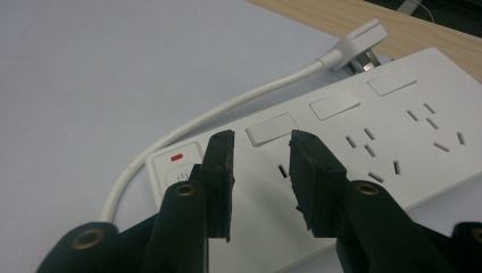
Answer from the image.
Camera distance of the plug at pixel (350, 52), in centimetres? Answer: 17.4
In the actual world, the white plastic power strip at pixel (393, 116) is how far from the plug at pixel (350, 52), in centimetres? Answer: 5.6
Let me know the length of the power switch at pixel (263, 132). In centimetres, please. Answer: 2.9
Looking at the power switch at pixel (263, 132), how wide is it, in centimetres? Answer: 1.2
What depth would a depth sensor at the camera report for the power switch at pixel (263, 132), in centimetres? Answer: 14.6
